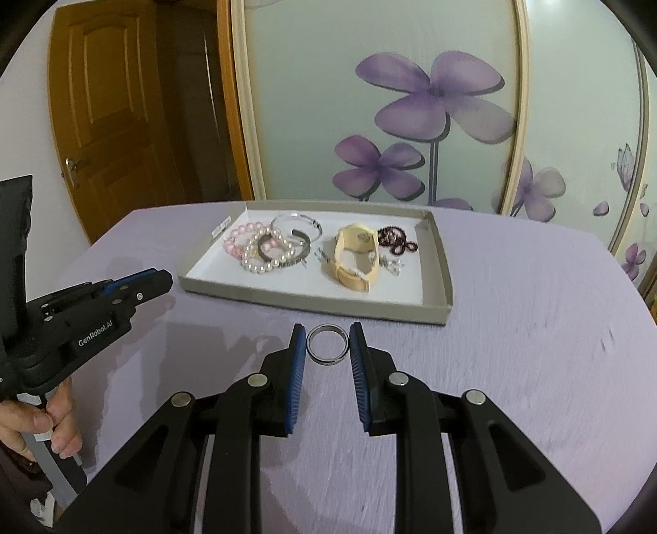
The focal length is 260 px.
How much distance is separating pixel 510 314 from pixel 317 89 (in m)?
0.689

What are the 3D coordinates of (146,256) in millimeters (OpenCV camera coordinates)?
(-306, -18, 348)

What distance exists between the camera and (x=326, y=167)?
0.735m

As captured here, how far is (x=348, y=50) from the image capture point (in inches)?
19.40

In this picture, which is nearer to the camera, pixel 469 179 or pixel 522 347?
pixel 522 347

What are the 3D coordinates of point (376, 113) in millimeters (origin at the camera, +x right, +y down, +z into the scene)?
(133, -422, 603)

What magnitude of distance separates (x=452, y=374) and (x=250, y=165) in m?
0.780

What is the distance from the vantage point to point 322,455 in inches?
5.53

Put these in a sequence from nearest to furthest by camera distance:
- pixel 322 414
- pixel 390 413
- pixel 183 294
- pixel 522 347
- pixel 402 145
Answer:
1. pixel 390 413
2. pixel 322 414
3. pixel 522 347
4. pixel 183 294
5. pixel 402 145

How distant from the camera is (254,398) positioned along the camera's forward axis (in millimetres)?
69

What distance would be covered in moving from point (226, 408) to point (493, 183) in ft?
2.815

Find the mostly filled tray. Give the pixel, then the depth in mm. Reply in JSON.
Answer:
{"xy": [446, 283], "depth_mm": 238}

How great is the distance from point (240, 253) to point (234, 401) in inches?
10.73

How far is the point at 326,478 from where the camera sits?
0.415 feet

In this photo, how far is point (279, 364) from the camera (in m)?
0.089

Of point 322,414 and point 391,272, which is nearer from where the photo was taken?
point 322,414

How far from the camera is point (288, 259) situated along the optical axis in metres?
0.300

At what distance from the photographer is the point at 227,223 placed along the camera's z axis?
0.355 m
